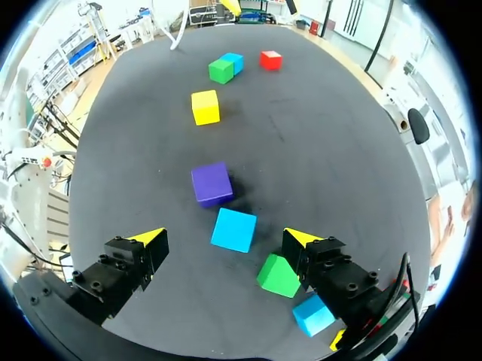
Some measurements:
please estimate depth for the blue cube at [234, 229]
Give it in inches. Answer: Its depth is about 4.6 inches.
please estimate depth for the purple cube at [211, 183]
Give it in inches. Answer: Its depth is about 5.1 inches.
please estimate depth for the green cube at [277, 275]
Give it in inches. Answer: Its depth is about 4.0 inches.
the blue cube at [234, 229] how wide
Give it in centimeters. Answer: I'd estimate 3.0 centimeters.
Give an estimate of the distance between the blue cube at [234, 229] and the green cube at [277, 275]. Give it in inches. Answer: roughly 2.0 inches
